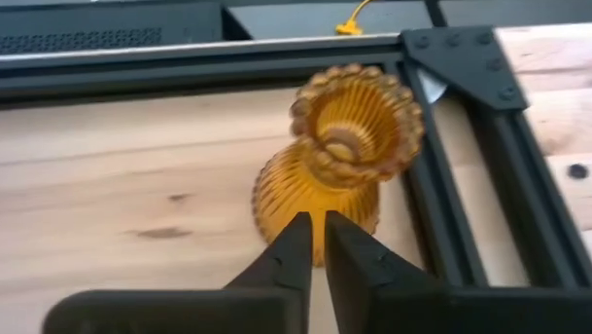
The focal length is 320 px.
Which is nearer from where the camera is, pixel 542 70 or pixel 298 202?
pixel 298 202

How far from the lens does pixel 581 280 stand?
15.3 centimetres

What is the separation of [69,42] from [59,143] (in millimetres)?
311

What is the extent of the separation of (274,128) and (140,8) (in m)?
0.365

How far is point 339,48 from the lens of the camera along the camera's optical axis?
19.3 cm

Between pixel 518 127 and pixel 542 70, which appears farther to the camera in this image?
pixel 542 70

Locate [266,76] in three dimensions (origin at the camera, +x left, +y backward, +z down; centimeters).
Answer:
(1.7, -18.7, -5.4)

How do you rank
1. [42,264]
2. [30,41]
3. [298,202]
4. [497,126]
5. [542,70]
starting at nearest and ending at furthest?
[298,202] < [42,264] < [497,126] < [542,70] < [30,41]

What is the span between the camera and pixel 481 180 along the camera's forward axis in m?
0.187

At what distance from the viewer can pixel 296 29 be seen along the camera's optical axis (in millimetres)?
1300

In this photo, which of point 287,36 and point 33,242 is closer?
point 33,242

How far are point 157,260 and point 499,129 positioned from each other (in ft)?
0.646

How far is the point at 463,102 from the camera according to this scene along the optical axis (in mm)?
205

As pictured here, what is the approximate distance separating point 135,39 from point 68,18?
0.097 metres

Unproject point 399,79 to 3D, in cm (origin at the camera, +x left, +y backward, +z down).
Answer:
(-6.0, -18.4, -5.1)

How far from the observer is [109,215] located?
0.534 feet

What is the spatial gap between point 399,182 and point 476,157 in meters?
0.053

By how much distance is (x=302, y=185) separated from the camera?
11.6cm

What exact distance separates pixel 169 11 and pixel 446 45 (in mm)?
381

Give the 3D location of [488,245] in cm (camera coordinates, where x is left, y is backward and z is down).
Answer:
(-10.5, -17.2, 4.3)

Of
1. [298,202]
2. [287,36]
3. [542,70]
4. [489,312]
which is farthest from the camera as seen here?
[287,36]

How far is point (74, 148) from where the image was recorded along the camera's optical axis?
17.5 centimetres

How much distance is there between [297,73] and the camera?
19.0 cm
